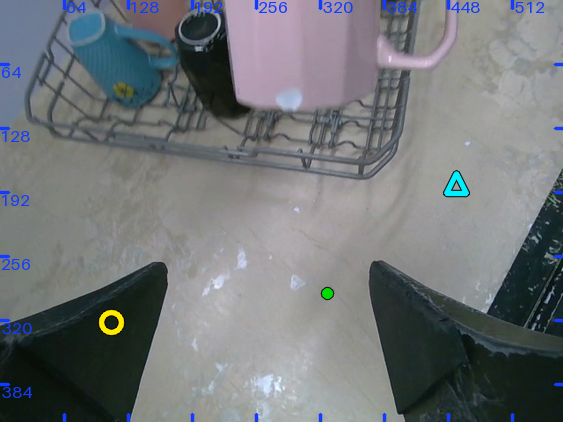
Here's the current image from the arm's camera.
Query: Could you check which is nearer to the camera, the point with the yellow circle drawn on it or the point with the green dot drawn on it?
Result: the point with the yellow circle drawn on it
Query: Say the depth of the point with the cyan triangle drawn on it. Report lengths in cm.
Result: 38.2 cm
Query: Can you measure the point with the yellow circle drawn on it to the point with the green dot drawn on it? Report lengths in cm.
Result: 29.4 cm
